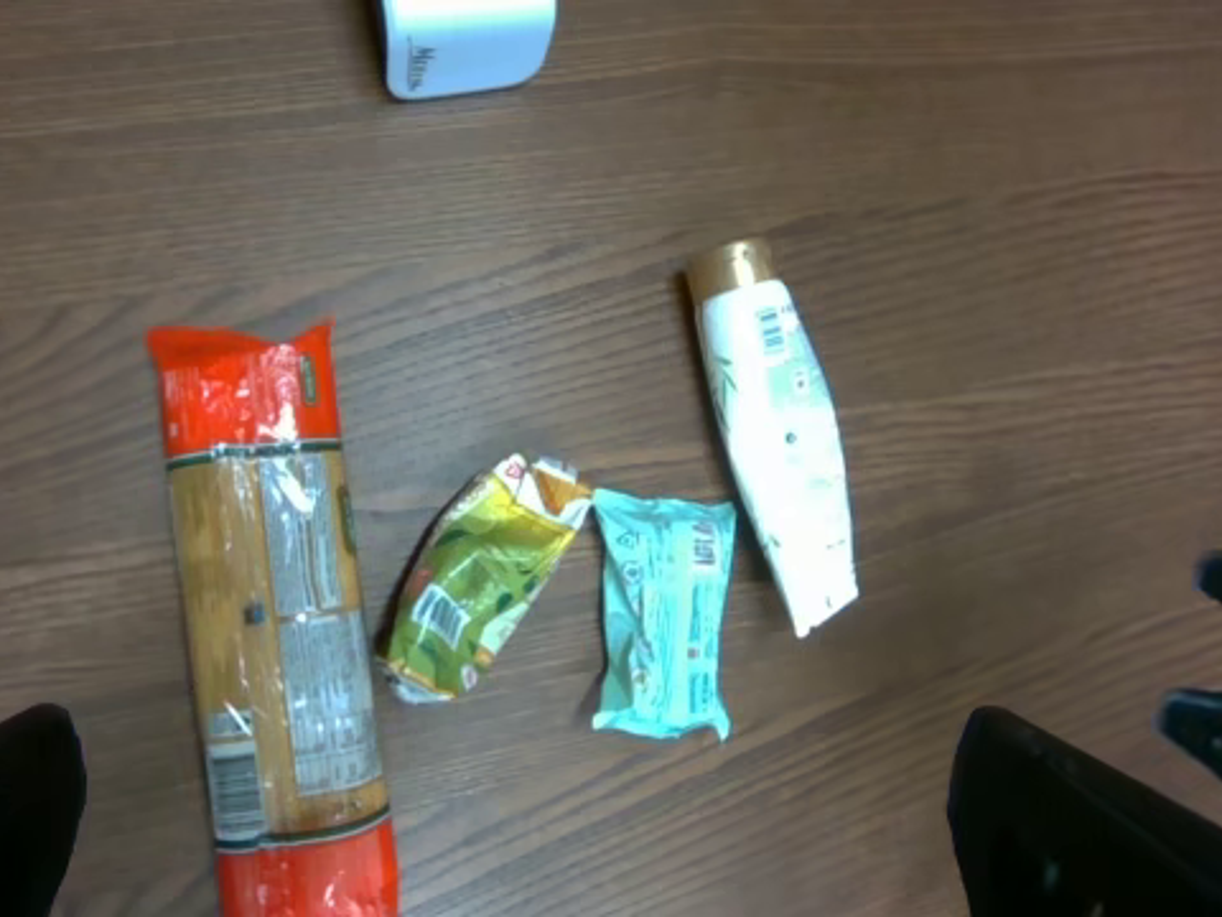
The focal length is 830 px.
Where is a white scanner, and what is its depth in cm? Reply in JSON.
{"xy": [467, 47], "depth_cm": 42.4}
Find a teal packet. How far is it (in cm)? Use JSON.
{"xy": [670, 536], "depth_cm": 44.3}
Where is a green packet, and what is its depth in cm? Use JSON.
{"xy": [507, 526], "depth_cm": 41.1}
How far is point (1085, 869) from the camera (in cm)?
6.7
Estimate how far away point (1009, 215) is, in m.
0.533
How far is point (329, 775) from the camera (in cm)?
38.6
